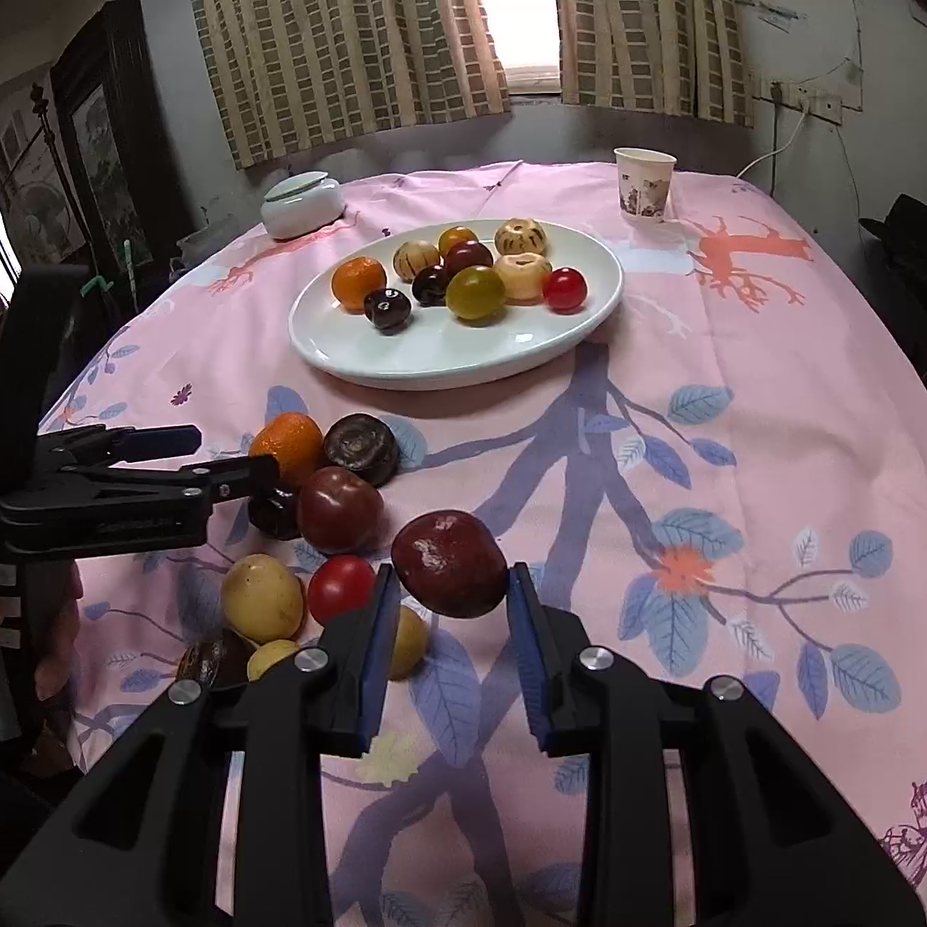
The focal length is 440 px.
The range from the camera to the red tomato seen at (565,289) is 28.4 cm.
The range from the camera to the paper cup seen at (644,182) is 37.7 cm.
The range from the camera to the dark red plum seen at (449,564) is 11.0 cm.
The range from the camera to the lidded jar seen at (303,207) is 55.3 cm.
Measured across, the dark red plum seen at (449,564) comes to 2.8 cm.
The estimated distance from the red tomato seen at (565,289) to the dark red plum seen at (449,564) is 24.2 cm.
